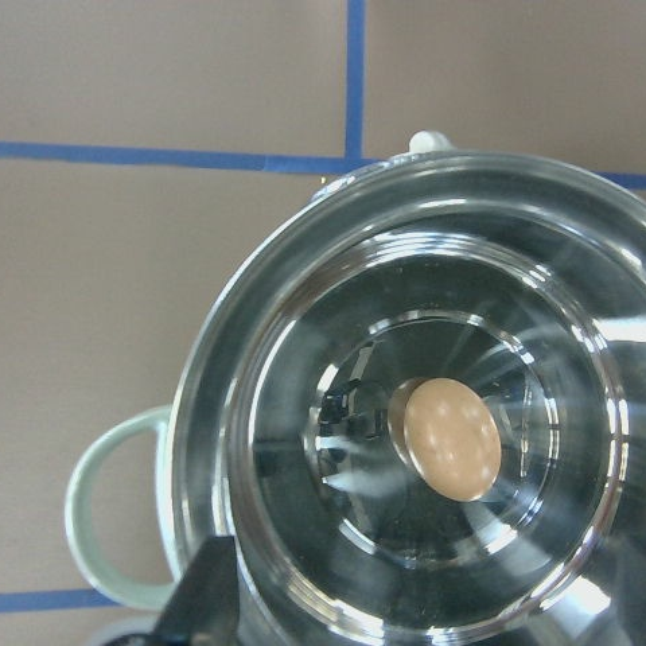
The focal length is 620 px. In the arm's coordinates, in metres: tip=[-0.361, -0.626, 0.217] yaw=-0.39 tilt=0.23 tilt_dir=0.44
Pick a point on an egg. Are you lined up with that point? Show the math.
Egg: at (450, 429)
Going straight down, the gripper lands at: (352, 457)
Error right in the image ≈ 0.041 m
Error up in the image ≈ 0.016 m
Image right, in the arm's axes = (cos(yaw), sin(yaw)) = (cos(-0.39), sin(-0.39)) = (0.925, -0.380)
Image up, in the arm's axes = (-sin(yaw), cos(yaw)) = (0.380, 0.925)
Move = error right × image right + error up × image up = 0.041 × (0.925, -0.380) + 0.016 × (0.380, 0.925) = (0.044, -0.001) m
Goal = tip + move = (-0.361, -0.626) + (0.044, -0.001) = (-0.317, -0.627) m
Distance to move = √(0.044² + (-0.001)²) = 0.044 m
Lined up (within 0.02 m)? 0.044 ≥ 0.02, so no
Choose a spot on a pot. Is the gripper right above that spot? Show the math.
Pot: at (513, 276)
Going straight down, the gripper lands at: (352, 457)
Error right in the image ≈ 0.078 m
Error up in the image ≈ 0.089 m
Image right, in the arm's axes = (cos(yaw), sin(yaw)) = (cos(-0.39), sin(-0.39)) = (0.925, -0.380)
Image up, in the arm's axes = (-sin(yaw), cos(yaw)) = (0.380, 0.925)
Move = error right × image right + error up × image up = 0.078 × (0.925, -0.380) + 0.089 × (0.380, 0.925) = (0.106, 0.053) m
Goal = tip + move = (-0.361, -0.626) + (0.106, 0.053) = (-0.255, -0.573) m
Distance to move = √(0.106² + 0.053²) = 0.119 m
Lined up (within 0.02 m)? 0.119 ≥ 0.02, so no
